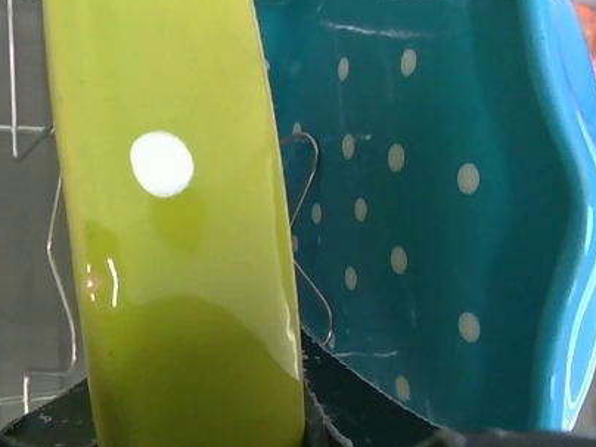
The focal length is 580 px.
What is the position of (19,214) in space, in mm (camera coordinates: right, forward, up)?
(-121, 242, 4)

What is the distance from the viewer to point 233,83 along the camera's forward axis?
74 millimetres

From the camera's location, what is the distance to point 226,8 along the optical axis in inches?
2.92

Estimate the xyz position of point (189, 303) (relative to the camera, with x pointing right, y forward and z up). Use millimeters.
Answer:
(-13, 69, -10)

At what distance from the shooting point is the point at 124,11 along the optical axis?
7.0 cm

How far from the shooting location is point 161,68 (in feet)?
0.23

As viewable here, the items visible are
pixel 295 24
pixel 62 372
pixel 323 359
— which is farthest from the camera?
pixel 62 372

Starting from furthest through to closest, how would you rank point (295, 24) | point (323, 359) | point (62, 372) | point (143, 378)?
point (62, 372)
point (295, 24)
point (323, 359)
point (143, 378)

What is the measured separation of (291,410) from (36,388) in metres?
0.20

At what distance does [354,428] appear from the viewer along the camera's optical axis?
74 mm

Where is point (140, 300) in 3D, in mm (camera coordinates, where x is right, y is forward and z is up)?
(-19, 68, -9)

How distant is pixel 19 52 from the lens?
0.831 ft

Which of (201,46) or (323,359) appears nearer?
(201,46)

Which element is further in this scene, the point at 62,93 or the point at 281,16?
the point at 281,16

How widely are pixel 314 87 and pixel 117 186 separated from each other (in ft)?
0.43

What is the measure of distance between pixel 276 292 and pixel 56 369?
7.94 inches

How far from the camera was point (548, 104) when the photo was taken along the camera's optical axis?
11.0 centimetres

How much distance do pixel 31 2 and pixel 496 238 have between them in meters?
0.24

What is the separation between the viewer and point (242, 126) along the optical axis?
7.4cm

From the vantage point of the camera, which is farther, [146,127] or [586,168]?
[586,168]

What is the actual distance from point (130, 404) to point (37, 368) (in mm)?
195

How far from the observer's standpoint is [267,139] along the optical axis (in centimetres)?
7.5

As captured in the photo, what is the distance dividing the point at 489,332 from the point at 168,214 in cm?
8.3
